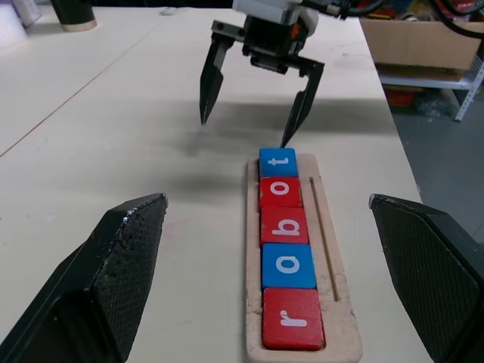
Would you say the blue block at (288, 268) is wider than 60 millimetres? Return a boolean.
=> false
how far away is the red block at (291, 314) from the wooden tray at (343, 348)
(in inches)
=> 1.2 inches
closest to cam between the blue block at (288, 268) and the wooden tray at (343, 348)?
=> the wooden tray
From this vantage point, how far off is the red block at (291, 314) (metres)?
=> 0.160 metres
